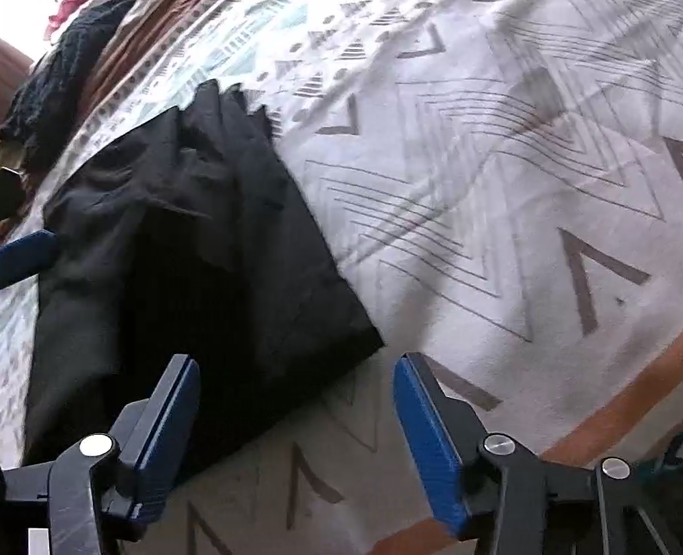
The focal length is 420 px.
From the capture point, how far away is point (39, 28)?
4.470ft

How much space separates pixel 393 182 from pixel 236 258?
0.314ft

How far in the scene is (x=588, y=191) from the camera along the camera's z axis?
16.5 cm

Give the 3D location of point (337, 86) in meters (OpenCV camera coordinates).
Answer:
(-0.001, -0.146, 0.301)

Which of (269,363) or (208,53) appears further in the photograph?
(208,53)

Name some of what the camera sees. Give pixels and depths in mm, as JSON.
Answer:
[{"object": "bed", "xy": [528, 128], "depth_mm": 191}, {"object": "black garment", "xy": [193, 258], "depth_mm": 216}]

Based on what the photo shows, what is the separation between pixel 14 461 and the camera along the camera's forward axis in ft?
1.123

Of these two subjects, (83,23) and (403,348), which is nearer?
(403,348)

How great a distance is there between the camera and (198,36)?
60.3 cm

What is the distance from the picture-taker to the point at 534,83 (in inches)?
7.86

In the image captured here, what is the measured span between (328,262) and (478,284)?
2.88 inches

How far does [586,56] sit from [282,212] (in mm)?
204

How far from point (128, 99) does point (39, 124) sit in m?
0.314

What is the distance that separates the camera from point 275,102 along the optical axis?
34.7cm

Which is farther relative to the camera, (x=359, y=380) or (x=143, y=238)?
(x=143, y=238)

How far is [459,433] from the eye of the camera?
0.082 metres

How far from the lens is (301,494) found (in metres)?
0.178

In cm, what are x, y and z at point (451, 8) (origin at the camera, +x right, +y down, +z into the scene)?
(8.9, -19.9, 26.3)
